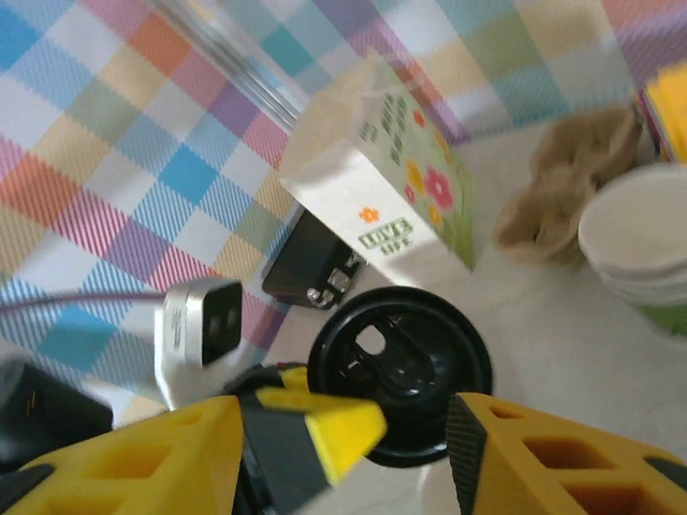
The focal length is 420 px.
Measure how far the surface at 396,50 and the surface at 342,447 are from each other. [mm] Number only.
657
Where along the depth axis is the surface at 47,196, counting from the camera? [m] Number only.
0.672
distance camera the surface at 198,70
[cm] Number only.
82.9
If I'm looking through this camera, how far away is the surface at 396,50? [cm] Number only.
68.5
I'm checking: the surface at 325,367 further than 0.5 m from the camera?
no
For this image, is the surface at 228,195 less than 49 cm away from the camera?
no
